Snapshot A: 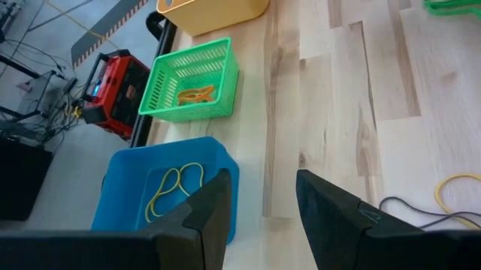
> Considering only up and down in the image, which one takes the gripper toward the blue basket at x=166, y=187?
Down
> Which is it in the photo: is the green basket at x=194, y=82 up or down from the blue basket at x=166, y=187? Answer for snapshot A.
Up
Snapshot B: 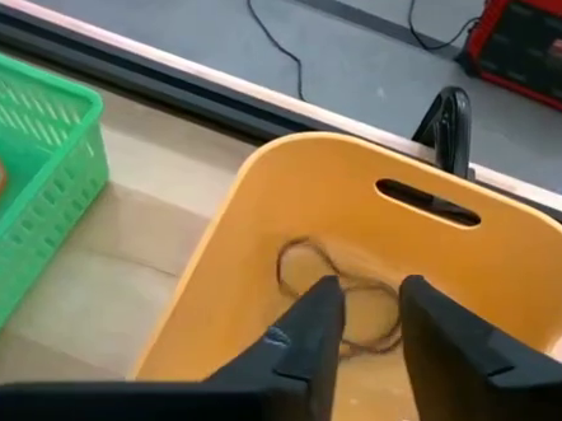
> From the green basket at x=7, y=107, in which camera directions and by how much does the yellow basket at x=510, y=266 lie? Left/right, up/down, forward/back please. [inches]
9.6 inches right; 3.1 inches down; 1.2 inches back
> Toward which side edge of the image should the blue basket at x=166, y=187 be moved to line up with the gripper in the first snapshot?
Right
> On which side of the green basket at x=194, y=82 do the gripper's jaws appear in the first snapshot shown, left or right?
Right
